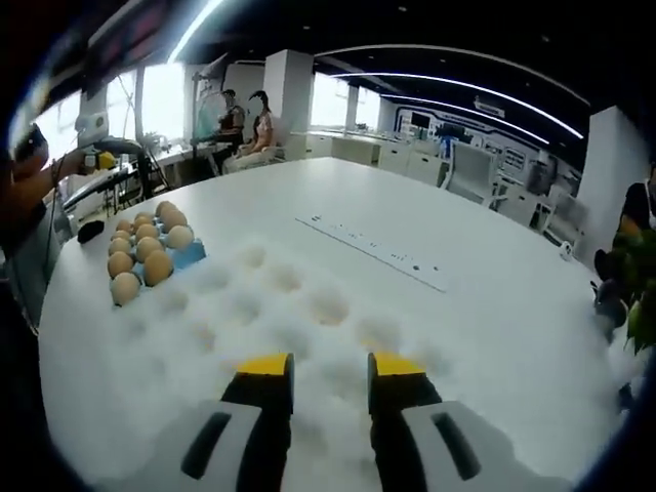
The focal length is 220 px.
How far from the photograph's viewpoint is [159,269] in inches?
6.82

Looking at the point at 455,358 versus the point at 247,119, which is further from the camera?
the point at 247,119

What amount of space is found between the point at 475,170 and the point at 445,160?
722mm

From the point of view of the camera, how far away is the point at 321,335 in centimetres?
15.3

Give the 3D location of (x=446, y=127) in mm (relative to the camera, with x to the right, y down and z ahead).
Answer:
(2827, -3056, 4087)

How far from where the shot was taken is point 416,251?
0.322 m

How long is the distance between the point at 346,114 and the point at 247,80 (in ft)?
10.167

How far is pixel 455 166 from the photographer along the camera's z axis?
146.7 centimetres

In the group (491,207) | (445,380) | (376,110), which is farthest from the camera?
(376,110)

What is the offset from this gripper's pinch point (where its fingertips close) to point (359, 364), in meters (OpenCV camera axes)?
(0.008, 0.023, 0.007)

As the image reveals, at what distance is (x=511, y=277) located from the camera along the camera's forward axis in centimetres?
28.0

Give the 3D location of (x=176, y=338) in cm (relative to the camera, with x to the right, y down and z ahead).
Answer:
(-12.3, 6.9, 12.9)

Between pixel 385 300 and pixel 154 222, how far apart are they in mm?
374

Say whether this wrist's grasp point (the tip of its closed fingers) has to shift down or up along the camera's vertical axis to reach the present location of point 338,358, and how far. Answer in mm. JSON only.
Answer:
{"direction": "down", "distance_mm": 19}

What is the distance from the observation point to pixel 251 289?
0.186 m

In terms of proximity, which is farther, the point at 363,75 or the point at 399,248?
the point at 363,75

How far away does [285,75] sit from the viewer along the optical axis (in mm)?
2933

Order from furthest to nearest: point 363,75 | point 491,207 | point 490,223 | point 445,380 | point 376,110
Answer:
point 376,110, point 363,75, point 491,207, point 490,223, point 445,380

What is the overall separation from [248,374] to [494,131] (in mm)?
8556

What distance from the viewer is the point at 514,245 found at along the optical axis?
38.6 centimetres

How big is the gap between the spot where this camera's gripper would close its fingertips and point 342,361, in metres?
0.022

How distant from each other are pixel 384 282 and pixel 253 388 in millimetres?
213

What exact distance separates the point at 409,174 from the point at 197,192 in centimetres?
228.3

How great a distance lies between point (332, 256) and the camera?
0.963ft

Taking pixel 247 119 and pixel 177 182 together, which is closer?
pixel 177 182

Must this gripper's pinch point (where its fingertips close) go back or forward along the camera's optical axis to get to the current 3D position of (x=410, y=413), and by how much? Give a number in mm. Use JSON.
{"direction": "back", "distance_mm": 73}

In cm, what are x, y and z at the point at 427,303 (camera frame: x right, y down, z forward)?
(11.3, 6.1, 22.9)
